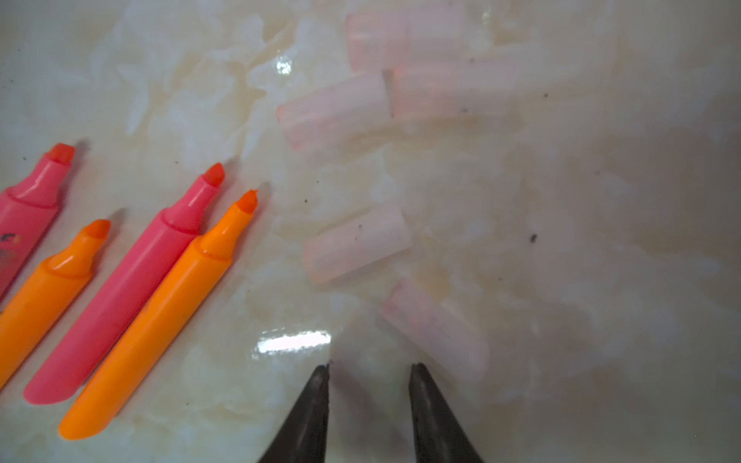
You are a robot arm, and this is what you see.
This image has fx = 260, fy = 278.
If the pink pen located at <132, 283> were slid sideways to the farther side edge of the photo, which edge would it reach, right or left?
Right
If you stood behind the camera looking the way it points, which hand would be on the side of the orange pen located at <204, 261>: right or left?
Left
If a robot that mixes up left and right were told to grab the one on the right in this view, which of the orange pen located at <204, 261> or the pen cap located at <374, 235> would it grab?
The orange pen
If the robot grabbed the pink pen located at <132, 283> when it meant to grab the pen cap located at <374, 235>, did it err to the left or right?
Left
